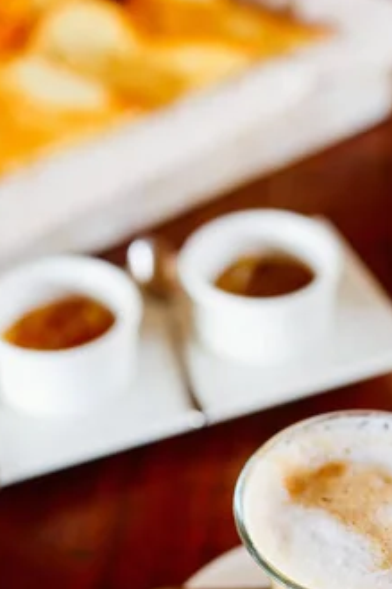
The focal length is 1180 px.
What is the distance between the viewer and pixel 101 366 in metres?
0.59

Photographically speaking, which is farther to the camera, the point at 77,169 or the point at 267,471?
the point at 77,169

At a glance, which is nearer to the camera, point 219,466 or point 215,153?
point 219,466

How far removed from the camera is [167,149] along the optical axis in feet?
2.46

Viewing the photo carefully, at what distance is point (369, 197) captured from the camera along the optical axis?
0.75 m

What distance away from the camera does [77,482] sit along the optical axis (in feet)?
1.88

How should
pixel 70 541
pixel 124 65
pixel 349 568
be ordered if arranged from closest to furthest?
pixel 349 568 → pixel 70 541 → pixel 124 65

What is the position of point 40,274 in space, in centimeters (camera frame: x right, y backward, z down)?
(-8, -64, -1)

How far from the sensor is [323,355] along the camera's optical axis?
616 millimetres

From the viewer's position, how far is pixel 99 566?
533mm

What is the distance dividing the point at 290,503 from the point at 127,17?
1.57 ft

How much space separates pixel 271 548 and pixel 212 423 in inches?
6.3

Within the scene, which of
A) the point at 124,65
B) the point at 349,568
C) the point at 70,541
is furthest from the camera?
the point at 124,65

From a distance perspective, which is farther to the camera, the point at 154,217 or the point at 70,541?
the point at 154,217

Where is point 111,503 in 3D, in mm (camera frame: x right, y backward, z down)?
(-40, -563, 99)

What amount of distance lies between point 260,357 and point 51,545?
147 millimetres

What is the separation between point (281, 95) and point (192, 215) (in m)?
0.11

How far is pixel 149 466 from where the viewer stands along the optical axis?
0.58 m

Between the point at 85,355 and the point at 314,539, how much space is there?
18 cm

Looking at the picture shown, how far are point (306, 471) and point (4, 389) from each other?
0.19 metres

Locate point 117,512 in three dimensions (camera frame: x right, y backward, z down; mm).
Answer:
(-37, -558, 102)

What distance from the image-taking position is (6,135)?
0.75m

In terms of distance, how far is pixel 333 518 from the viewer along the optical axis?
447 mm
